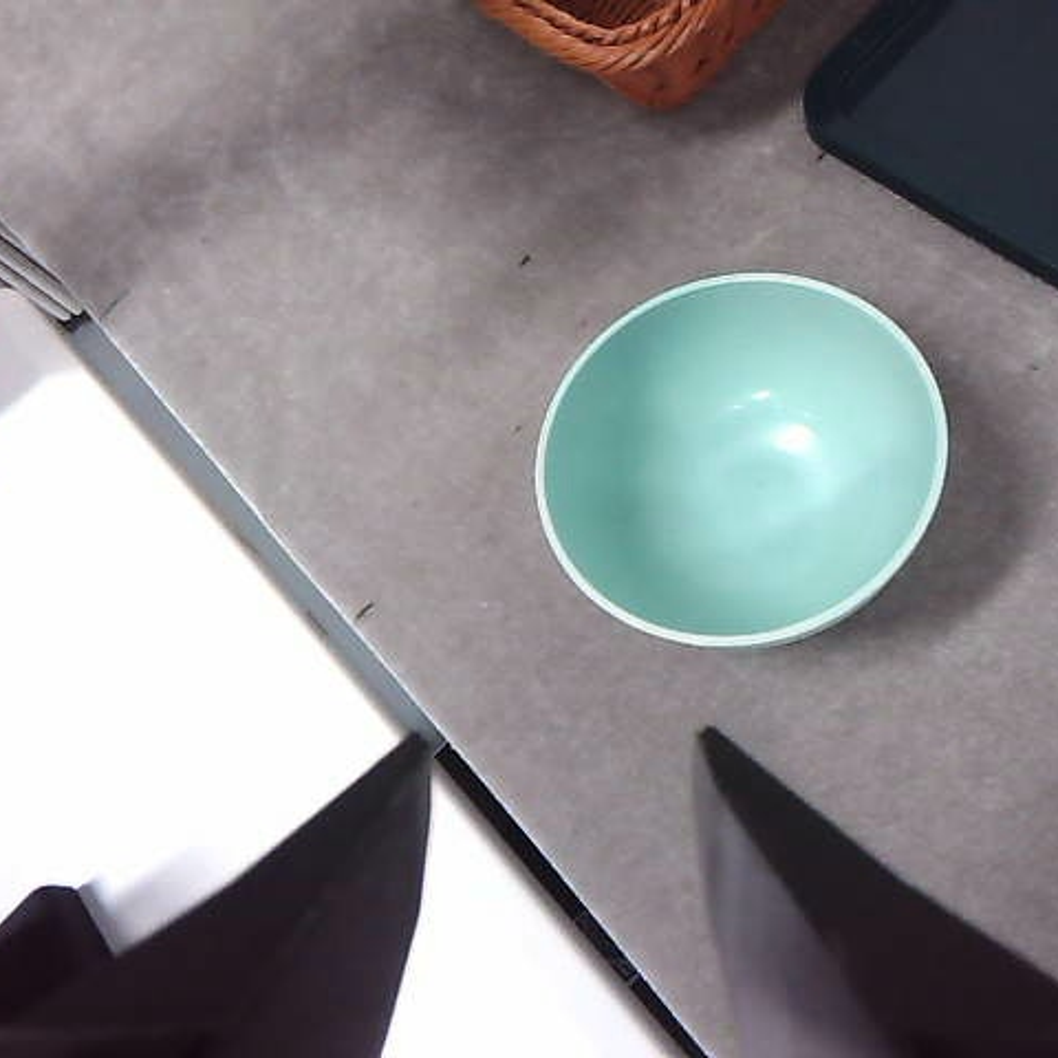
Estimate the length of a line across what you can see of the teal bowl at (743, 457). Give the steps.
Physical size ≈ 12.3 cm
Edge pixels: (538, 459), (946, 459)
Size in the image = 946 - 538 = 408 px
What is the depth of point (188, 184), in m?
0.494
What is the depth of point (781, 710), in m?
0.317
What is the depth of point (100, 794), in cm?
38.6
